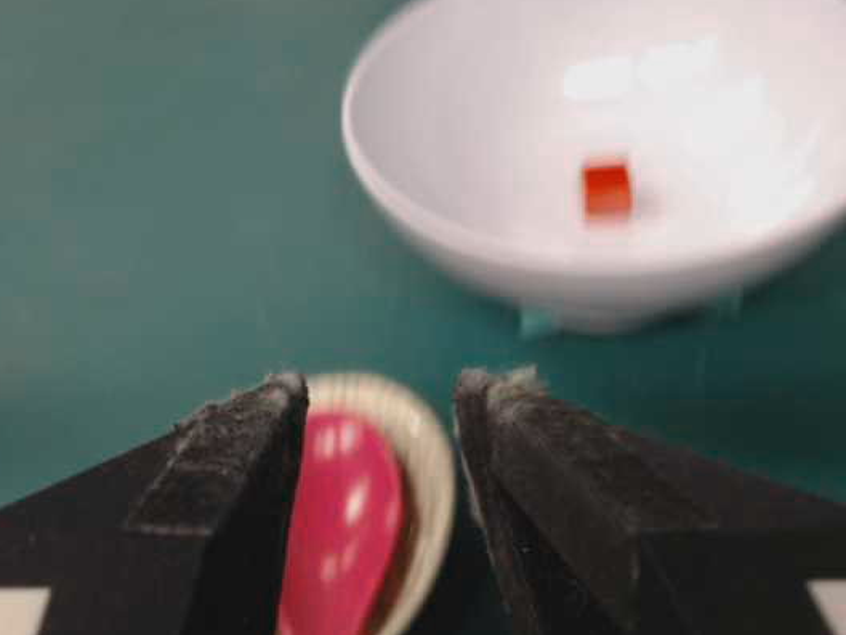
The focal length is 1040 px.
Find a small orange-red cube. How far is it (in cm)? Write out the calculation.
Pixel: (606, 180)
Edge pixels: (608, 164), (608, 218)
Size in pixels = 218 - 164 = 54 px
True size ≈ 1.7 cm
Depth = focal length · true size / size in pixels = 1040 · 1.7 / 54 = 32.7 cm
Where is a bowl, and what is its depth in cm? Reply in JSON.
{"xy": [694, 76], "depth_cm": 34.2}
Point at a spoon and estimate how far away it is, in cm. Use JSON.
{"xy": [350, 504], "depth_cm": 25.9}
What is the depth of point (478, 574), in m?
0.270
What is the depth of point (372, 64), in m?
0.319
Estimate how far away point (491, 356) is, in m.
0.320
